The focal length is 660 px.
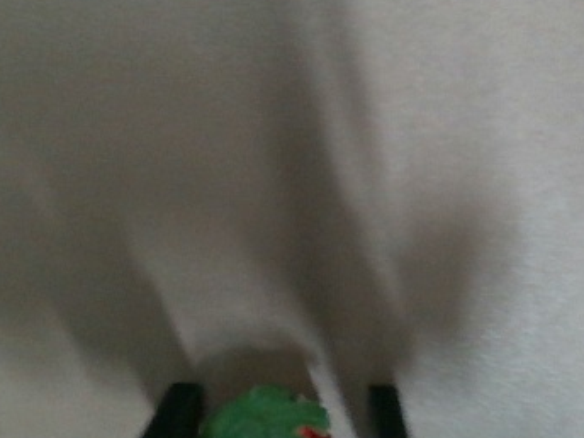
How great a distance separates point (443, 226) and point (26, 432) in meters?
0.111

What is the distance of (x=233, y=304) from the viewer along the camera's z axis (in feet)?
0.489

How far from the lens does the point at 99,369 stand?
0.156 meters

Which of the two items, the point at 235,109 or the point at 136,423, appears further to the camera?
the point at 136,423

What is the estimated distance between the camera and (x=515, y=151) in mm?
134

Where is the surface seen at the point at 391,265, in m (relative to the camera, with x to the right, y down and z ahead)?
(0.022, 0.010, 0.143)

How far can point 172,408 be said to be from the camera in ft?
0.488

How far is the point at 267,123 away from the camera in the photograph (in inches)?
5.35

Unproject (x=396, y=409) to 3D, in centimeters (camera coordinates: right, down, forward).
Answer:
(2.4, 4.3, 14.8)

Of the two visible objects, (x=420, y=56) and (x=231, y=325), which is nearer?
(x=420, y=56)

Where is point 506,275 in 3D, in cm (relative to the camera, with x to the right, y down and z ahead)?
(4.7, 1.2, 14.2)

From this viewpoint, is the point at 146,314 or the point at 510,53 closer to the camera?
the point at 510,53

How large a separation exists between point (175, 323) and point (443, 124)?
2.91 inches

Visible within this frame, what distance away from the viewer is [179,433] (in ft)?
0.467

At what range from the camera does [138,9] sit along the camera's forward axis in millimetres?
131

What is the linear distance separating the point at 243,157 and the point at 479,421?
8.3 centimetres

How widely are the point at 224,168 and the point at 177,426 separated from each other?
5.6cm

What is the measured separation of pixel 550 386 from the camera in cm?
14.9

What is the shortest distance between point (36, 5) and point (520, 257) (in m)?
0.113

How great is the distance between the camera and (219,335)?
151 millimetres
